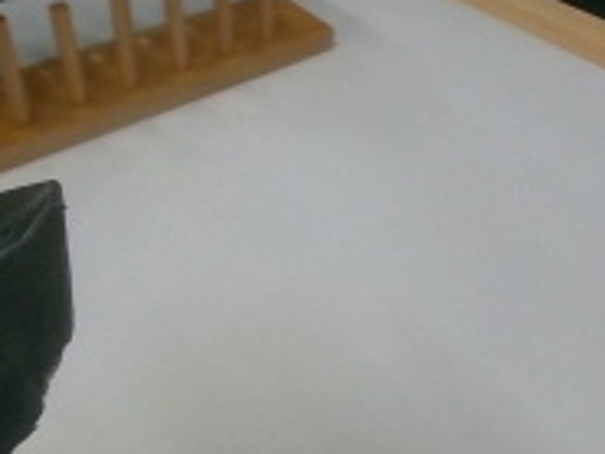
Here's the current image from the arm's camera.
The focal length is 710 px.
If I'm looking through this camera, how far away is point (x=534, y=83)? Its depth is about 42.2 cm.
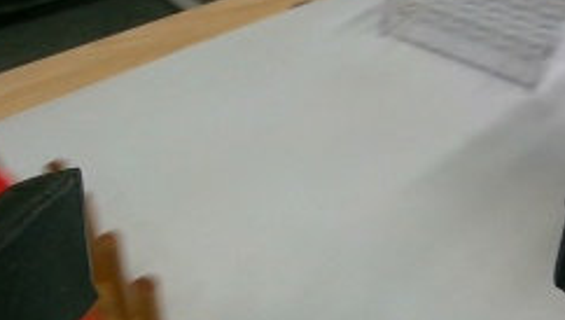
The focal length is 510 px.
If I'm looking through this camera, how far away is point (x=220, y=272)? Its depth is about 29.3 cm.
